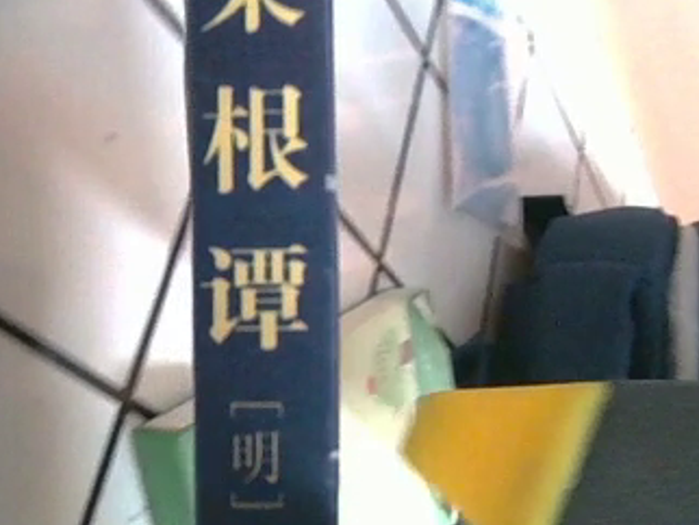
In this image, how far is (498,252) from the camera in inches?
16.85

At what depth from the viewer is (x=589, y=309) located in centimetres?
37.6

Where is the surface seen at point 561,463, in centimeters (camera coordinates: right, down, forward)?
(3.4, 3.3, 14.2)

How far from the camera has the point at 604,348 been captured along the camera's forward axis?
0.36 m

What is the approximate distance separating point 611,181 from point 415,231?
0.32 m

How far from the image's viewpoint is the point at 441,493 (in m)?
0.16

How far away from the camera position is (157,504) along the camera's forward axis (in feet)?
0.69

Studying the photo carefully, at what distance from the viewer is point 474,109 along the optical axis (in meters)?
0.40

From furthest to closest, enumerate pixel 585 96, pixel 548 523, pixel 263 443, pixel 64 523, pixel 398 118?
pixel 585 96, pixel 398 118, pixel 64 523, pixel 548 523, pixel 263 443

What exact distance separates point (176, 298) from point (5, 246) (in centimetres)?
5.7

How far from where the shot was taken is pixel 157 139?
226 mm

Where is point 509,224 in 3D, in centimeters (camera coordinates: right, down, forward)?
(7.7, -1.8, 43.8)

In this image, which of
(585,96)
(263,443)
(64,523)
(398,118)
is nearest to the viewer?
(263,443)

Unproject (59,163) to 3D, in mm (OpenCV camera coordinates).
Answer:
(-67, -23, 196)

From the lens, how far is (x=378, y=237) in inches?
12.93

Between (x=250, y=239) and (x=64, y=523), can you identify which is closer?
(x=250, y=239)

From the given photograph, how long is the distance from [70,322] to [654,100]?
60.0cm

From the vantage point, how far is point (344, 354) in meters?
0.27

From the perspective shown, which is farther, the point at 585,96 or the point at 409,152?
the point at 585,96

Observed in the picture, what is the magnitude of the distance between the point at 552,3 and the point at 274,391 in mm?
525

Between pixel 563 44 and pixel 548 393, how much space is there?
1.431 ft

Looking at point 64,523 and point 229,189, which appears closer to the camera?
point 229,189
